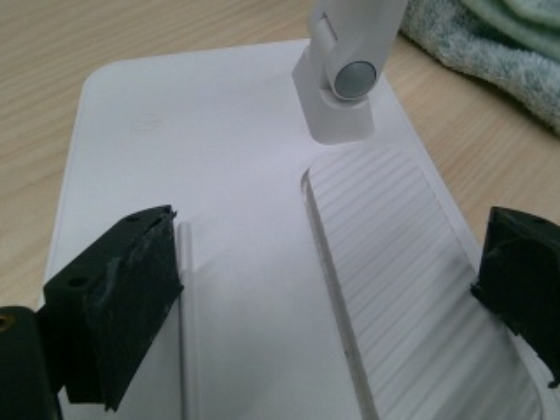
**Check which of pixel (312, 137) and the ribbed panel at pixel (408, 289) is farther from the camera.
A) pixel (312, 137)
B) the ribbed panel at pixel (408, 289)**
A)

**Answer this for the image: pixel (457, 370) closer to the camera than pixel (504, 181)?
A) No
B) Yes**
B)

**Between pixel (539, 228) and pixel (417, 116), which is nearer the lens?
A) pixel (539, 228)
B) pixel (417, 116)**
A)

